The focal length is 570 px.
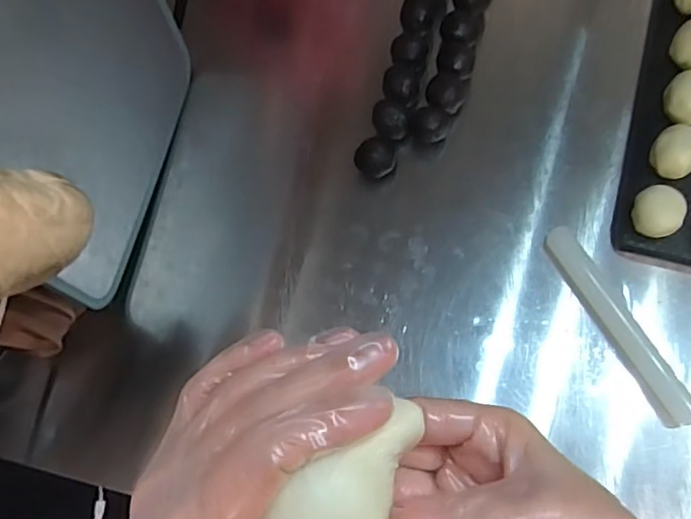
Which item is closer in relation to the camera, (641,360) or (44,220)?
(44,220)

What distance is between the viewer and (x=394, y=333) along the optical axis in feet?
1.81

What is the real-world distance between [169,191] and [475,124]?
0.34 meters

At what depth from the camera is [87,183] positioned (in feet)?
1.78

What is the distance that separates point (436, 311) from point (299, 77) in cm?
36.4

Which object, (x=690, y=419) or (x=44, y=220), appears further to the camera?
(x=690, y=419)

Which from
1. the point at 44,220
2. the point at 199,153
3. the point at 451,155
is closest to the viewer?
the point at 44,220

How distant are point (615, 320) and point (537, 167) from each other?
18.3 centimetres

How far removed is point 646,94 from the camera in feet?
2.02

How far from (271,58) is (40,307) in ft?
1.30

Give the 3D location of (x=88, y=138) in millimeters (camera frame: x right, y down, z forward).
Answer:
(-205, -93, 533)

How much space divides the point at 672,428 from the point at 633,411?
0.04m

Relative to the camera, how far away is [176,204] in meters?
0.68

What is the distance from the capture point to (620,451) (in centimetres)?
49.1

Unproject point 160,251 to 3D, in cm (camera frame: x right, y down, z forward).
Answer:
(-19.2, -0.1, 66.5)

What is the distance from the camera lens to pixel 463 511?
166mm

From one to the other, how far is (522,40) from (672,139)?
21.5 centimetres

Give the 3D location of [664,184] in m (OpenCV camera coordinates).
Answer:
(0.323, -0.074, 0.546)

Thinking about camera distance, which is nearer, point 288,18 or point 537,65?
point 537,65

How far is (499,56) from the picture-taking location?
0.68m

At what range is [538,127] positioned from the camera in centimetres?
62.3

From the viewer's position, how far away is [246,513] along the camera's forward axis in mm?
159

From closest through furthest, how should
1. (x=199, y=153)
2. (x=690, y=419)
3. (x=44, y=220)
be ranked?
1. (x=44, y=220)
2. (x=690, y=419)
3. (x=199, y=153)
